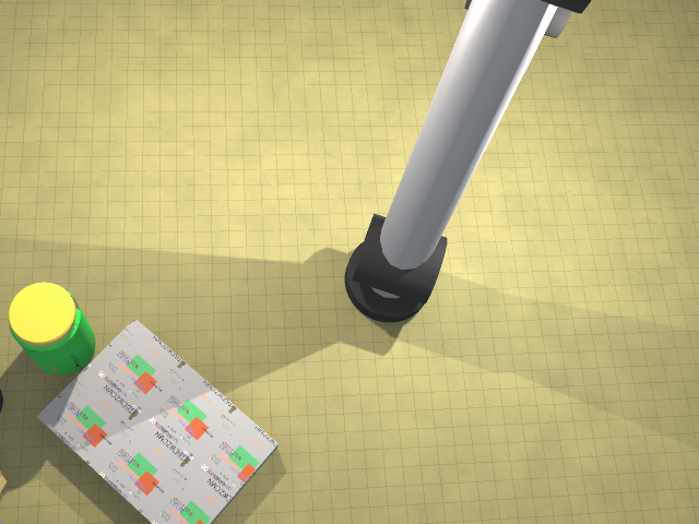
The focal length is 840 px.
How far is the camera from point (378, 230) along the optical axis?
108.3cm

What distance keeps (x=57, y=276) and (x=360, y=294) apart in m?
0.419

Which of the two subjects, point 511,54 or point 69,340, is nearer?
point 511,54

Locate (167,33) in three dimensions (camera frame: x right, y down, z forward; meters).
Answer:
(-0.285, -0.358, 1.309)

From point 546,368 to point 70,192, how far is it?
28.41 inches

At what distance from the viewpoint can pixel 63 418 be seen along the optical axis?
41.26 inches

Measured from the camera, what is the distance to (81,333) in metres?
1.018

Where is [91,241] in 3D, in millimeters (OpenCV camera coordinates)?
(-363, -28, 1171)

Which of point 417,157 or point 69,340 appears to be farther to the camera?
point 69,340

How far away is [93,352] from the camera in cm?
110.6

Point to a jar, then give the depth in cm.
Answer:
[51, 329], 96.9 cm

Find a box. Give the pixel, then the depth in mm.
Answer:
(157, 430), 1058 mm

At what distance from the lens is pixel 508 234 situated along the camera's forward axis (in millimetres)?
1262

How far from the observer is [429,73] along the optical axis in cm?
134.6

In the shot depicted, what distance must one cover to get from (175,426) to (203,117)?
0.473 m

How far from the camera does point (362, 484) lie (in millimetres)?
1103

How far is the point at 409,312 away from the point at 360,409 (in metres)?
0.148

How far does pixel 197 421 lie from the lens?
106.9 cm
